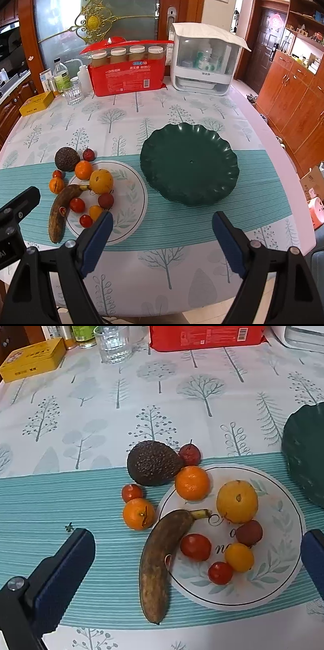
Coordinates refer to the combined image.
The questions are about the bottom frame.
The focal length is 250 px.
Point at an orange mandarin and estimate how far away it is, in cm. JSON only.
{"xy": [192, 483], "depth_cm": 31.3}
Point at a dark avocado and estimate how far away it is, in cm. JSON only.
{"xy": [152, 464], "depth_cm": 30.6}
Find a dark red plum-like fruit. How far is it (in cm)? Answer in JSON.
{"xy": [248, 532], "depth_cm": 28.1}
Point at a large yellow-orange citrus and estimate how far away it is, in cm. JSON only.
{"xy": [237, 501], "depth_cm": 28.3}
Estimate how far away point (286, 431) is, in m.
0.376
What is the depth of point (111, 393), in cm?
46.6
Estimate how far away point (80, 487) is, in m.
0.342
